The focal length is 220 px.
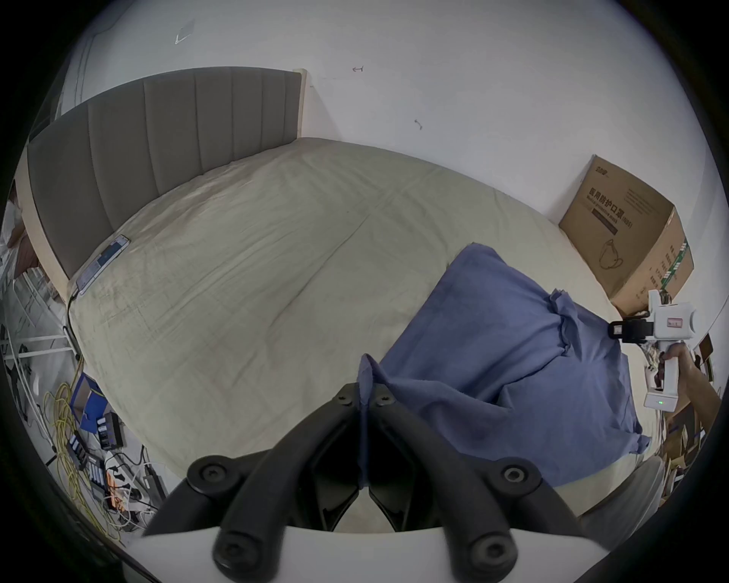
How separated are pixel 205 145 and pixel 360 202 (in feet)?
1.721

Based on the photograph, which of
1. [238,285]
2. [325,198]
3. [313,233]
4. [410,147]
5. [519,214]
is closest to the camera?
[238,285]

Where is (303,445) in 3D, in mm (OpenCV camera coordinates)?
(-20, 51, 58)

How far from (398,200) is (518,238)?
1.193ft

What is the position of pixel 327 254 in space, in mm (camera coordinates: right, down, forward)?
(-53, -54, 299)

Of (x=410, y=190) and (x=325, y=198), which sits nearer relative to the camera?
(x=325, y=198)

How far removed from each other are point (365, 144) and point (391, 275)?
0.951 meters

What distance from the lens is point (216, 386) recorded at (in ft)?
0.509

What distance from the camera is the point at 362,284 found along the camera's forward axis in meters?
0.272

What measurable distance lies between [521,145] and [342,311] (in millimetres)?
1129

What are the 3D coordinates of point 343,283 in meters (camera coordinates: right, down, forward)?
(-0.027, -0.011, 0.267)

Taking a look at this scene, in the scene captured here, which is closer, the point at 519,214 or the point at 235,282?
the point at 235,282

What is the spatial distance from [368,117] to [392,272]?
3.146 feet

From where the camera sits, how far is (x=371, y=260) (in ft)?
1.004

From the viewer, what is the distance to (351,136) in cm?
89.5

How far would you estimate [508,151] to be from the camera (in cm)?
72.7

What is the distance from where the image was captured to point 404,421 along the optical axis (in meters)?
0.072

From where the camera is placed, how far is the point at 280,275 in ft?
0.844

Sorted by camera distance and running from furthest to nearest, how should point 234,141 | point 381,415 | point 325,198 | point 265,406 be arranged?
point 234,141 → point 325,198 → point 265,406 → point 381,415

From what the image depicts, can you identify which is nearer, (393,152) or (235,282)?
(235,282)

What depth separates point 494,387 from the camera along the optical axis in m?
0.186

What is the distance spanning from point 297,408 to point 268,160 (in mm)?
699

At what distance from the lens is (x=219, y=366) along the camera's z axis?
16.8cm
